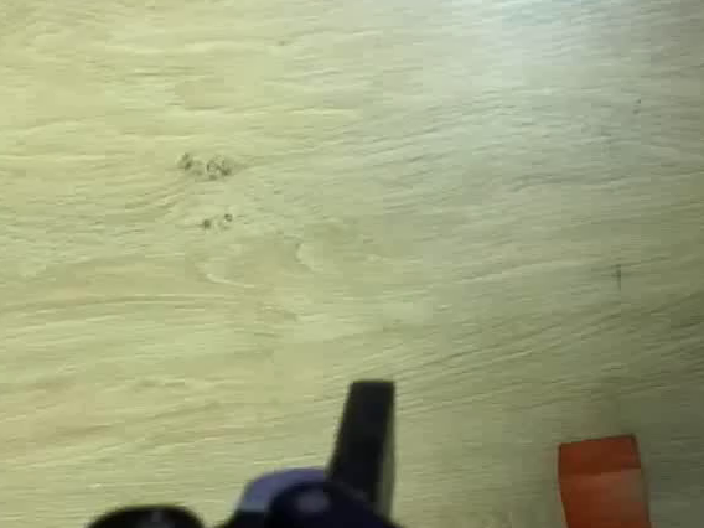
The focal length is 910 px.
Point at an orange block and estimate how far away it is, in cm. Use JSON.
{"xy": [605, 511], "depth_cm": 42.9}
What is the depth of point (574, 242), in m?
0.428
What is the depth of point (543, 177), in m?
0.421
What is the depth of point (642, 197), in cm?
41.8
